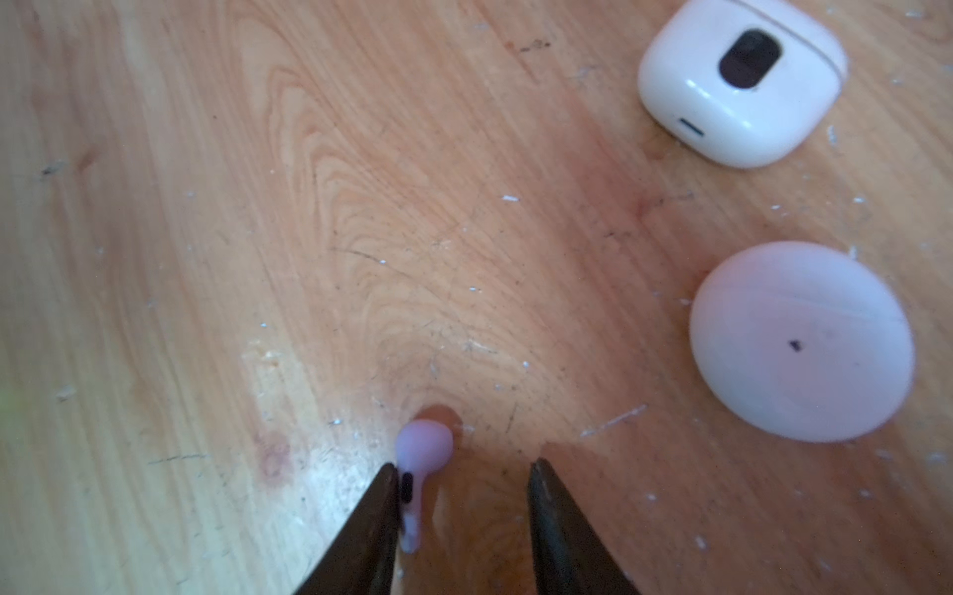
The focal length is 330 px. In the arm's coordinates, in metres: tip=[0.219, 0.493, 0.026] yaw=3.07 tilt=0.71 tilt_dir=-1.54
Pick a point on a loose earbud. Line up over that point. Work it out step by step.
Loose earbud: pixel (423, 445)
Spot straight below the gripper: (463, 471)
Error right in the picture ≈ -0.011 m
Error up in the picture ≈ 0.008 m
Picture right, in the arm's axes = (cos(yaw), sin(yaw)) = (cos(3.07), sin(3.07)) = (-0.997, 0.072)
Picture up, in the arm's axes = (-sin(yaw), cos(yaw)) = (-0.072, -0.997)
Move = error right · picture right + error up · picture up = -0.011 · (-0.997, 0.072) + 0.008 · (-0.072, -0.997) = (0.010, -0.009) m
New position = tip + move = (0.219, 0.493) + (0.010, -0.009) = (0.229, 0.484) m
Length of the move = √(0.010² + (-0.009)²) = 0.013 m
Lined up already (within 0.02 m)? 0.013 < 0.02, so yes
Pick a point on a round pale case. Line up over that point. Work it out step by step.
Round pale case: pixel (802, 340)
Spot straight below the gripper: (463, 471)
Error right in the picture ≈ 0.087 m
Error up in the picture ≈ 0.033 m
Picture right, in the arm's axes = (cos(yaw), sin(yaw)) = (cos(3.07), sin(3.07)) = (-0.997, 0.072)
Picture up, in the arm's axes = (-sin(yaw), cos(yaw)) = (-0.072, -0.997)
Move = error right · picture right + error up · picture up = 0.087 · (-0.997, 0.072) + 0.033 · (-0.072, -0.997) = (-0.089, -0.027) m
New position = tip + move = (0.219, 0.493) + (-0.089, -0.027) = (0.130, 0.466) m
Length of the move = √((-0.089)² + (-0.027)²) = 0.093 m
Lined up already (within 0.02 m)? 0.093 ≥ 0.02, so no
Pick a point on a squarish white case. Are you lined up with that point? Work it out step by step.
Squarish white case: pixel (742, 82)
Spot straight below the gripper: (463, 471)
Error right in the picture ≈ 0.084 m
Error up in the picture ≈ 0.102 m
Picture right, in the arm's axes = (cos(yaw), sin(yaw)) = (cos(3.07), sin(3.07)) = (-0.997, 0.072)
Picture up, in the arm's axes = (-sin(yaw), cos(yaw)) = (-0.072, -0.997)
Move = error right · picture right + error up · picture up = 0.084 · (-0.997, 0.072) + 0.102 · (-0.072, -0.997) = (-0.091, -0.096) m
New position = tip + move = (0.219, 0.493) + (-0.091, -0.096) = (0.128, 0.397) m
Length of the move = √((-0.091)² + (-0.096)²) = 0.132 m
Lined up (within 0.02 m)? 0.132 ≥ 0.02, so no
